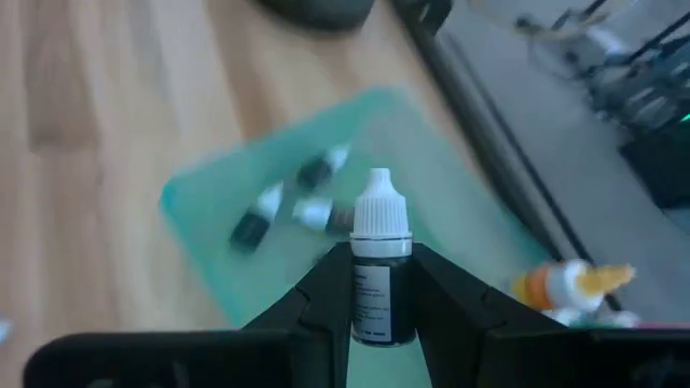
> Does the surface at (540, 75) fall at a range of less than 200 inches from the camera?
yes
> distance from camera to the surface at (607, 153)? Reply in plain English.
Its depth is about 83.7 inches.
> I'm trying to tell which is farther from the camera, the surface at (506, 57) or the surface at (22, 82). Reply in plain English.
The surface at (506, 57), it's more distant.
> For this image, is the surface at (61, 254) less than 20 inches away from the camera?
yes
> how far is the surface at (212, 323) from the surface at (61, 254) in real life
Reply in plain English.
roughly 3.6 inches
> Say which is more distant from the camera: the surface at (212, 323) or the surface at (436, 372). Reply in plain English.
The surface at (212, 323), it's more distant.
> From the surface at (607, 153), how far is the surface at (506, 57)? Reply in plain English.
Around 33.7 inches.
